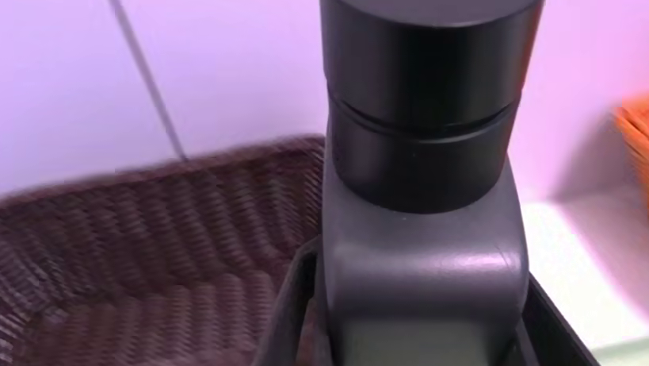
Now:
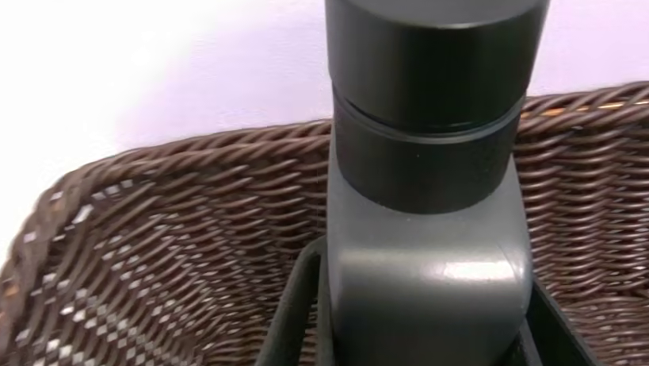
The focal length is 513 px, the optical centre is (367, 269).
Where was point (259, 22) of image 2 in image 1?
[52, 135]
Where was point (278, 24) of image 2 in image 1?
[62, 136]
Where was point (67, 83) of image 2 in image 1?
out of view
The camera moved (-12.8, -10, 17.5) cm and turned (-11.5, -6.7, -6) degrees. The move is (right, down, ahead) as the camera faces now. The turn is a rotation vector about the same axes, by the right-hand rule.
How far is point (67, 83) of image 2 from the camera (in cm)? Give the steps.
Match in image 1: out of view, so can't triangulate
Depth by eye: about 19.5 cm
